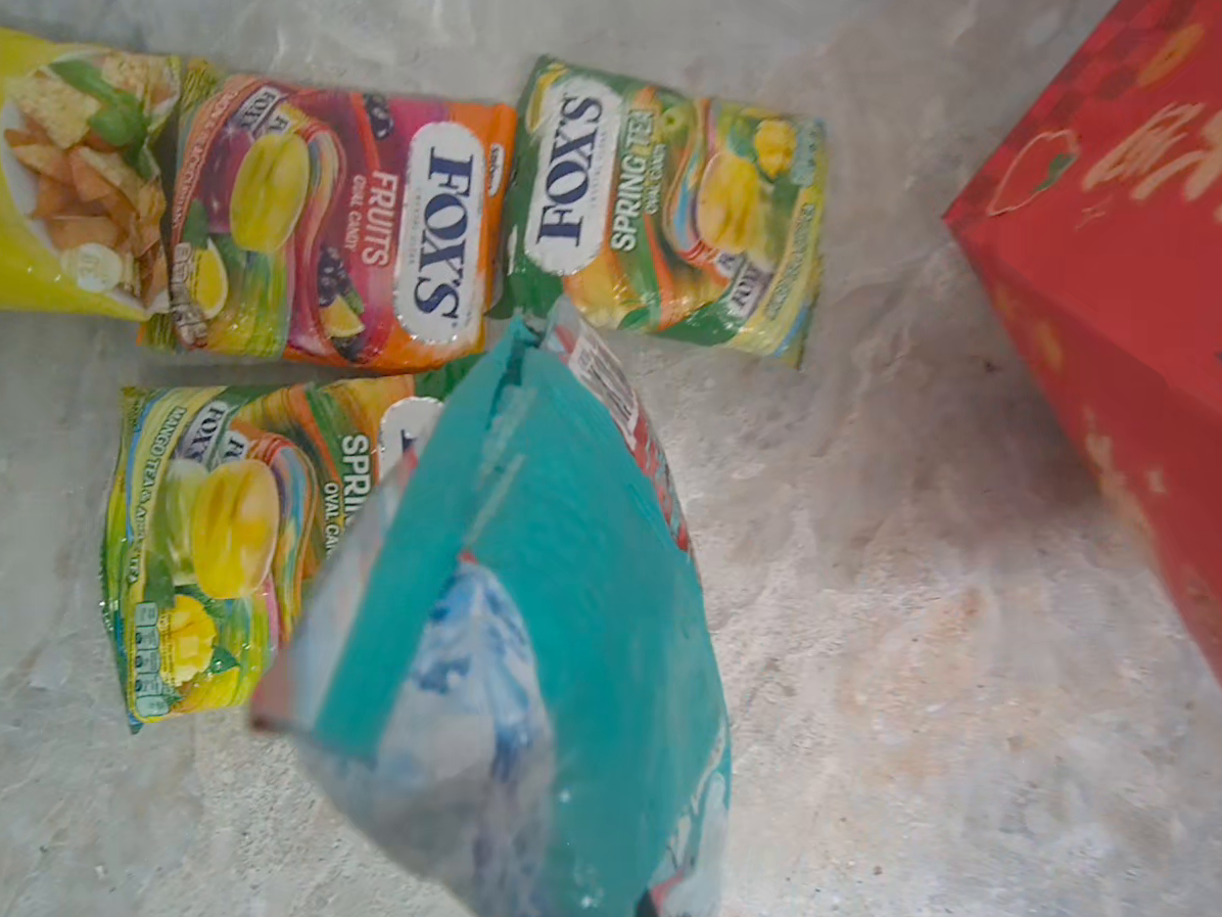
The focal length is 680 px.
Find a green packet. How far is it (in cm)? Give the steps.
Pixel: (665, 198)
Edges: (514, 181), (818, 239)
Size in pixels = sqrt((818 - 514)**2 + (239 - 181)**2) = 309 px
Real size ~ 14.2 cm
Distance = focal length * real size / size in pixels = 680 * 14.2 / 309 = 31.2 cm
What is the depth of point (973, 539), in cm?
33.3
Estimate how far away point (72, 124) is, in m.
0.279
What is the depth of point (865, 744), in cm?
31.2
